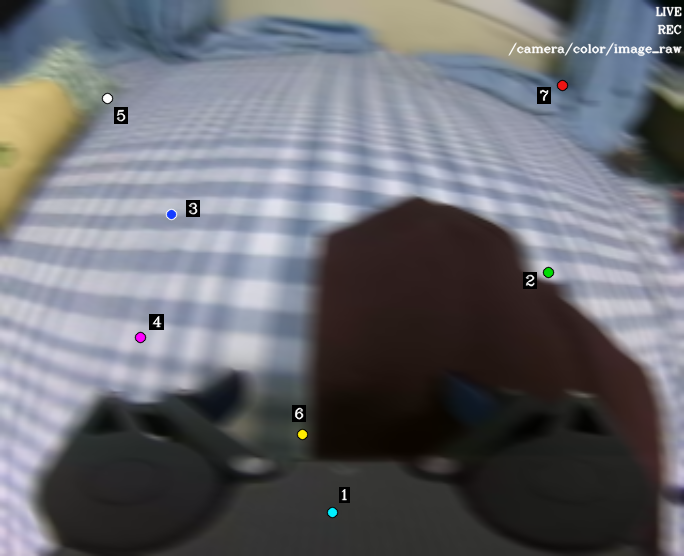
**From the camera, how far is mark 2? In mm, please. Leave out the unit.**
316

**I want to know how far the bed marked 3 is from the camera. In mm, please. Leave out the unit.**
284

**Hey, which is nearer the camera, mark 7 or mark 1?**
mark 1

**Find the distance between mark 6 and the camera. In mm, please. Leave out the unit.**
195

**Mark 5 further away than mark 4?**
yep

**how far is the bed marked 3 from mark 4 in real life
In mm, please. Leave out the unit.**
138

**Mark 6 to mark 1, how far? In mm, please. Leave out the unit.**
159

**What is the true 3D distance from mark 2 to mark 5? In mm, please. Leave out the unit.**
856

